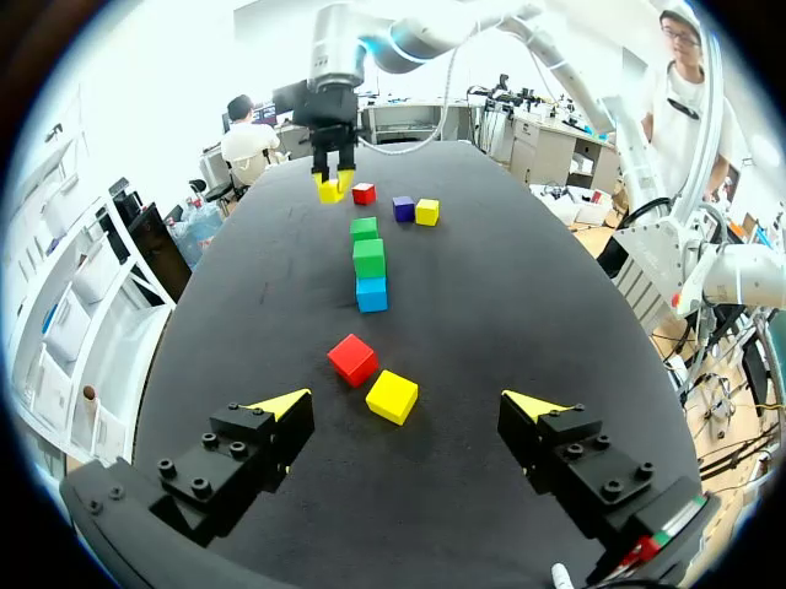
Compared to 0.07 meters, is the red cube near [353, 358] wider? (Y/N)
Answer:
N
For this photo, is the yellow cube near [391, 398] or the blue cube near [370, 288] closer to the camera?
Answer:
The yellow cube
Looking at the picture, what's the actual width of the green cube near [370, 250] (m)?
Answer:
0.030 meters
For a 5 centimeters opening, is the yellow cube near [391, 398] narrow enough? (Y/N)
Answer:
Y
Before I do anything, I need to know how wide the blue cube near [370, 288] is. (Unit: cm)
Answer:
3.0 centimeters
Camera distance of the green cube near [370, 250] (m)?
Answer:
0.261 meters
